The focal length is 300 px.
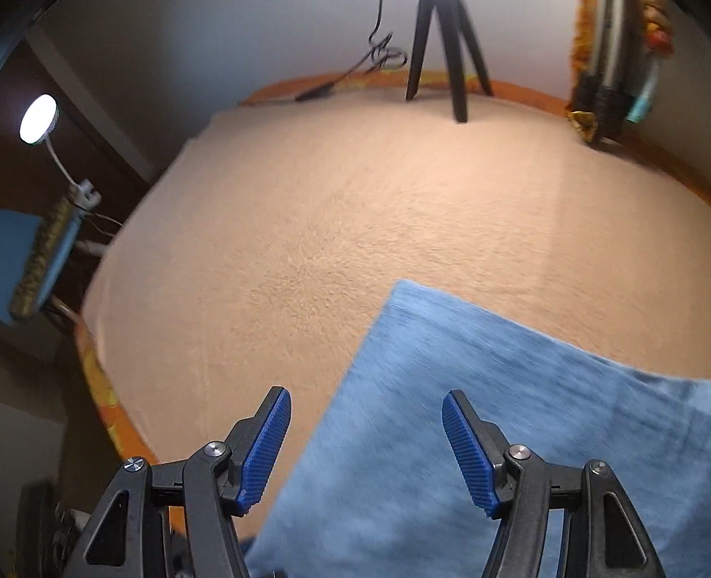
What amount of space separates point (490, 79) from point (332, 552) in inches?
19.96

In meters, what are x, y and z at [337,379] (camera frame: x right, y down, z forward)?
(-0.011, 0.054, 0.173)

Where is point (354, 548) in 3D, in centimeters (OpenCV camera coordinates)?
(-0.2, 14.4, 12.0)

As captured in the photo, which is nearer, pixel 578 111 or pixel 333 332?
pixel 333 332

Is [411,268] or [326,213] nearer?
[411,268]

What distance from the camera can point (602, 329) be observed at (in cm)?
13.9

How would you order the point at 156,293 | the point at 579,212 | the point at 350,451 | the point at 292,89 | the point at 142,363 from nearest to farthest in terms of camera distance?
1. the point at 350,451
2. the point at 579,212
3. the point at 142,363
4. the point at 156,293
5. the point at 292,89

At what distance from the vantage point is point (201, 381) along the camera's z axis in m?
0.20

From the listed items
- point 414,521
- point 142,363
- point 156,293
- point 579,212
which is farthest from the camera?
point 156,293

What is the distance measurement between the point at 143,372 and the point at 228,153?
30.7 centimetres

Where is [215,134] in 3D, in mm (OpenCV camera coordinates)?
(-245, -277, 432)

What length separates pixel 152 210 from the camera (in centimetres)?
37.3

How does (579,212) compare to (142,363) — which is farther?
(142,363)

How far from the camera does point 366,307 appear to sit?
0.19m

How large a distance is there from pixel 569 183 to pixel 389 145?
0.565 ft

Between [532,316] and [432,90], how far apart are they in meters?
0.31

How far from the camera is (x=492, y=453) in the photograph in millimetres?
68

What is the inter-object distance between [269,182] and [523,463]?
310mm

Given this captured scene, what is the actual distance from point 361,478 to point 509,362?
0.11m

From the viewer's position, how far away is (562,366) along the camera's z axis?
13.8cm

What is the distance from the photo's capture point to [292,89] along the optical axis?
43.4 centimetres

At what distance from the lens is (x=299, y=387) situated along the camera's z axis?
0.584ft

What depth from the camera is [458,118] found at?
26.6 cm
